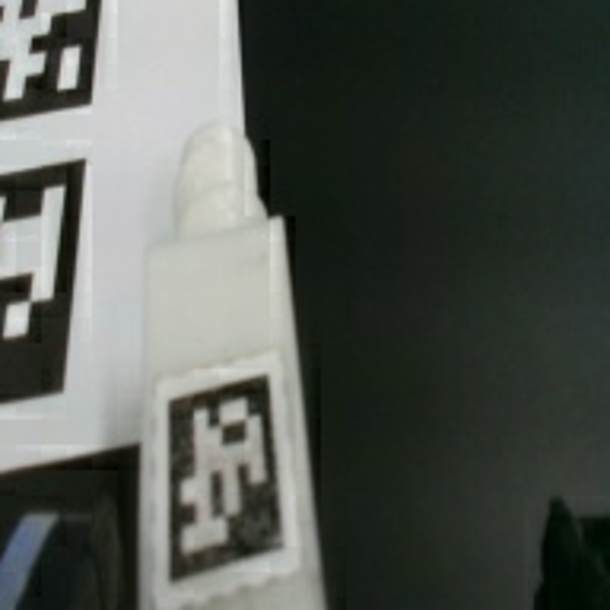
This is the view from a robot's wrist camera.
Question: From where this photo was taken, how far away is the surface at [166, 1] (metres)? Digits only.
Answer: 0.182

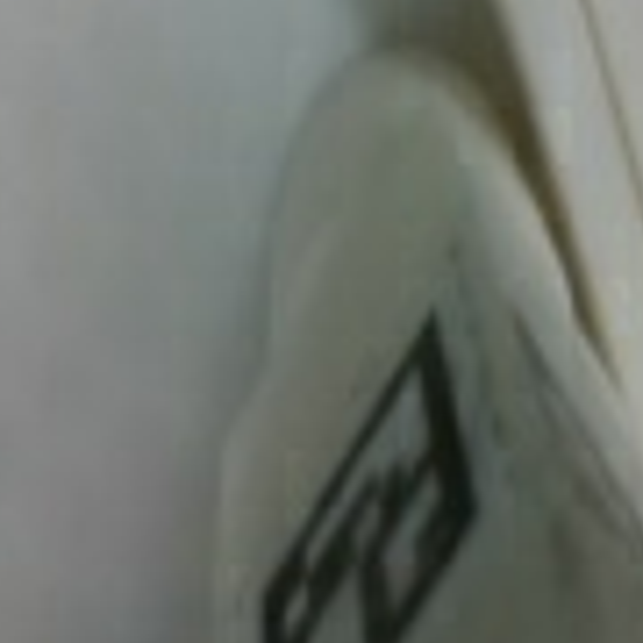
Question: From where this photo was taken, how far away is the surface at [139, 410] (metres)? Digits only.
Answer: 0.145

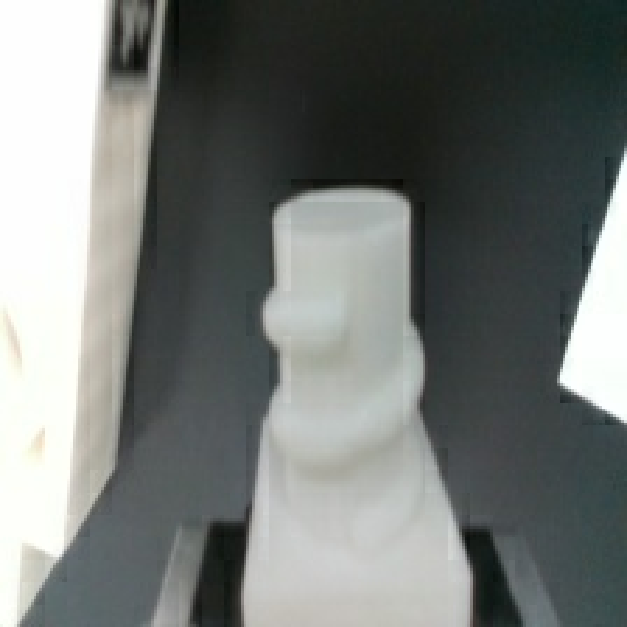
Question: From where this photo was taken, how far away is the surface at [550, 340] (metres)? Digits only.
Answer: 0.130

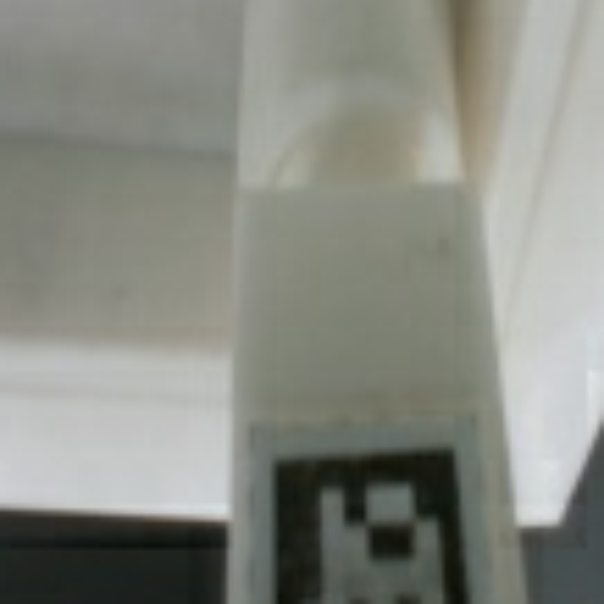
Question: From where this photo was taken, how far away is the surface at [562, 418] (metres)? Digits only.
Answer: 0.148

